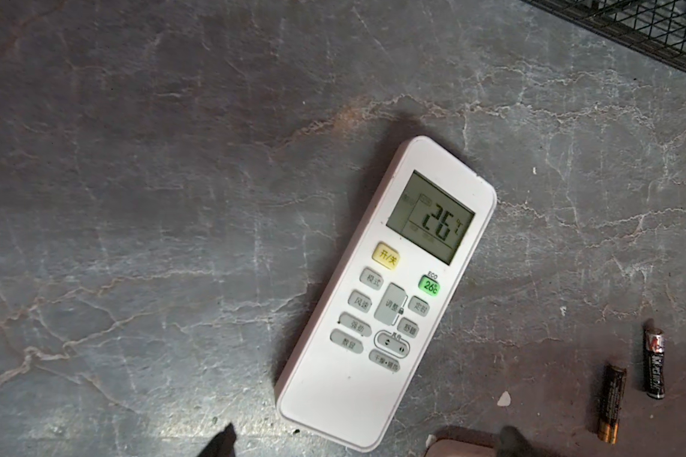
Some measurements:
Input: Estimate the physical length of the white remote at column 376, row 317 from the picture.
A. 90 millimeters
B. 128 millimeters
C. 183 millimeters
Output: B.
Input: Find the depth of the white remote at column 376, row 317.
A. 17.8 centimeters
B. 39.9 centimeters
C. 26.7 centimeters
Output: A.
